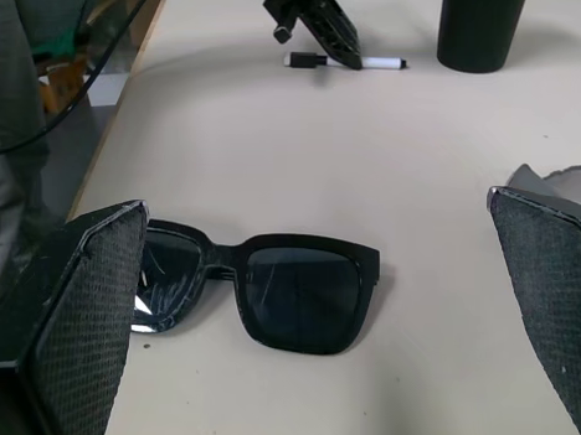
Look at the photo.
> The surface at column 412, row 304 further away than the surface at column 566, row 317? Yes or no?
yes
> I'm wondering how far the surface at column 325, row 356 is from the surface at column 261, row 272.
4.6 centimeters or so.
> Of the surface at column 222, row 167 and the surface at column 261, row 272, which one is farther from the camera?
I think the surface at column 222, row 167.
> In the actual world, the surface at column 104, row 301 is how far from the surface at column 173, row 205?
~21.7 centimeters
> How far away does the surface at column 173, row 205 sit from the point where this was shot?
I'd estimate 28.8 centimeters.
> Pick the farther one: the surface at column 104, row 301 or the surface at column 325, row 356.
That's the surface at column 325, row 356.
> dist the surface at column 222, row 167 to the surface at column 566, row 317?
Looks like 25.8 centimeters.
